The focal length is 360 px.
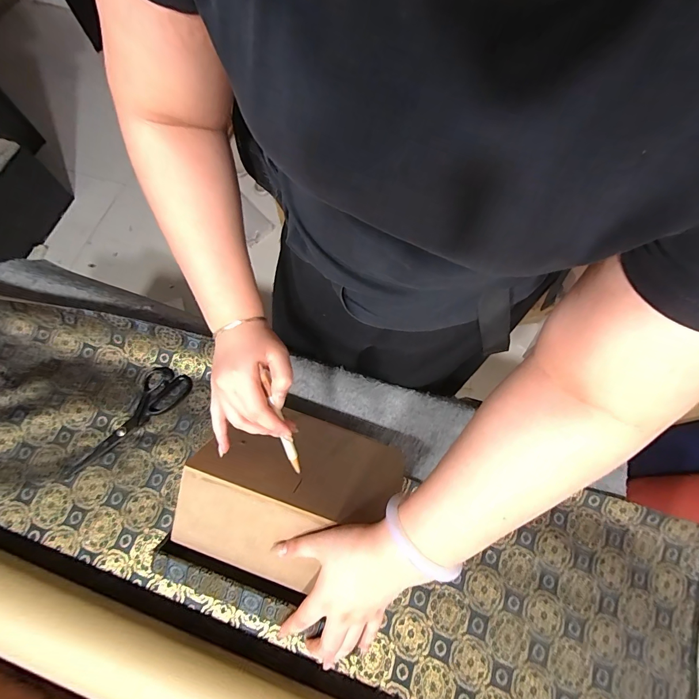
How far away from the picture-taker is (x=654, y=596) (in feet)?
1.887

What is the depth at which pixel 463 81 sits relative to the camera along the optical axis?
0.541 ft

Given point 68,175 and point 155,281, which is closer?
point 155,281

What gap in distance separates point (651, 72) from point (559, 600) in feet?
2.265

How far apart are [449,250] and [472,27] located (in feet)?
0.356

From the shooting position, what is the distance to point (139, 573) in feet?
1.847

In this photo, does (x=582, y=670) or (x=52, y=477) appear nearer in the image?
(x=582, y=670)

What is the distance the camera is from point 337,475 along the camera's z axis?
1.518 feet

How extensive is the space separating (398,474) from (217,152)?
44.9 cm

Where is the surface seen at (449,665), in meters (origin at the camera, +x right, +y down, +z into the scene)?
(0.148, 0.467, 0.530)

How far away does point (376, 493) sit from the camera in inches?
17.64

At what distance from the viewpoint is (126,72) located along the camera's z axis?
0.949 ft

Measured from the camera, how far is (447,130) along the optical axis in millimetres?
177

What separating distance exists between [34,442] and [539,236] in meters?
0.808

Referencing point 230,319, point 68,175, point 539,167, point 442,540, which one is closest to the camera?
point 539,167

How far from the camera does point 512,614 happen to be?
1.816ft

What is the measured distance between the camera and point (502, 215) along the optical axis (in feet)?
0.630

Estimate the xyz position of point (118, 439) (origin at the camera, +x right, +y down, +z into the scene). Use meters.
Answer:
(-0.404, 0.157, 0.627)

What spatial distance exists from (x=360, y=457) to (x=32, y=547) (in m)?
0.536

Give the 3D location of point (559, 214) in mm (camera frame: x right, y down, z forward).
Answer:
(106, -68, 181)

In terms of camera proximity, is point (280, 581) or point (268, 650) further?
point (268, 650)

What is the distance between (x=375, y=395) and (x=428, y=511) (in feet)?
1.192

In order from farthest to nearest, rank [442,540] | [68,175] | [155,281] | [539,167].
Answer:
[68,175] > [155,281] > [442,540] > [539,167]
